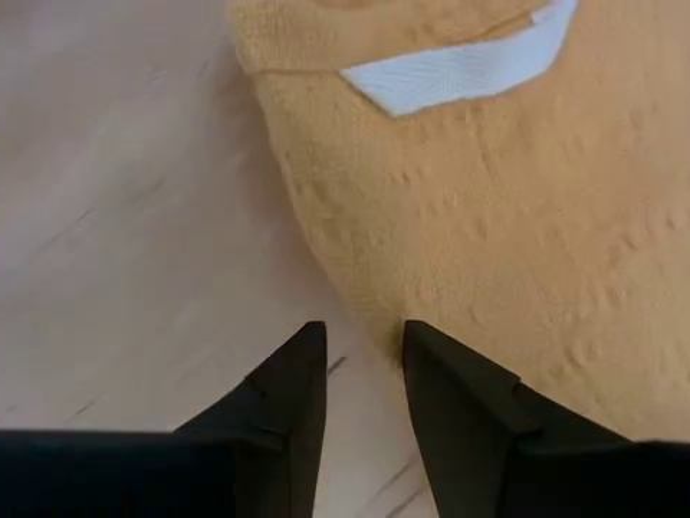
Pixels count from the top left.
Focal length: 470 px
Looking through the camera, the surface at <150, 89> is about five inches away.
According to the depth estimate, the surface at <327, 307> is five inches from the camera.
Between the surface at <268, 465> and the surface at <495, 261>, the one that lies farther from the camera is the surface at <495, 261>.
